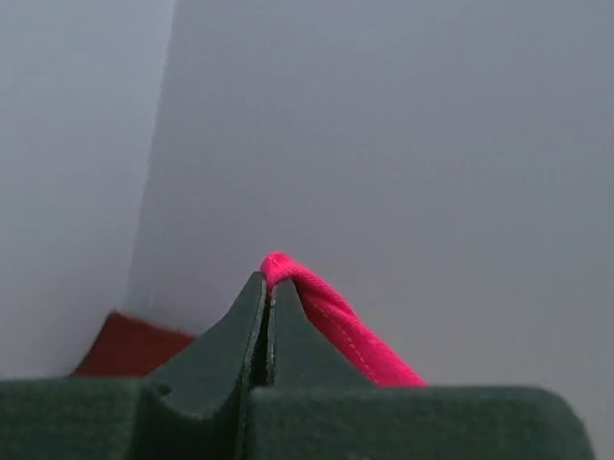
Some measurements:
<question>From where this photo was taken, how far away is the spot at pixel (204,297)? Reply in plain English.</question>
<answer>In camera coordinates, the spot at pixel (204,297) has a depth of 0.791 m.</answer>
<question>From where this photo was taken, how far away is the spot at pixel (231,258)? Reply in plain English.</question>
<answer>In camera coordinates, the spot at pixel (231,258) has a depth of 0.753 m.</answer>
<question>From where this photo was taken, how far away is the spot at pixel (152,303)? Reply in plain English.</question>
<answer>In camera coordinates, the spot at pixel (152,303) has a depth of 0.814 m.</answer>
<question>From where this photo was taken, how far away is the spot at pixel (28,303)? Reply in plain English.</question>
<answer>In camera coordinates, the spot at pixel (28,303) has a depth of 0.536 m.</answer>
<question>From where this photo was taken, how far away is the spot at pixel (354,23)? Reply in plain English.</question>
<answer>In camera coordinates, the spot at pixel (354,23) has a depth of 0.589 m.</answer>
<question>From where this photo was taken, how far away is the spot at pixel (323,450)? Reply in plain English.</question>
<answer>In camera coordinates, the spot at pixel (323,450) has a depth of 0.032 m.</answer>
